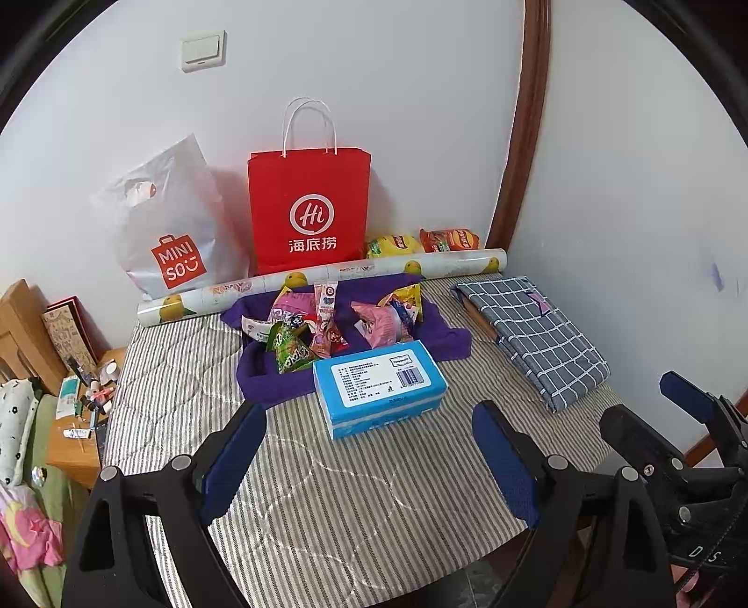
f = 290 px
Q1. Is the blue box near (370, 389) more than 20 cm wide from edge to edge? Write 1 for yes and 0 for no.
A1. 0

Q2. which direction does the purple cloth near (261, 383) have to move sideways to be centered in the pic?
A2. right

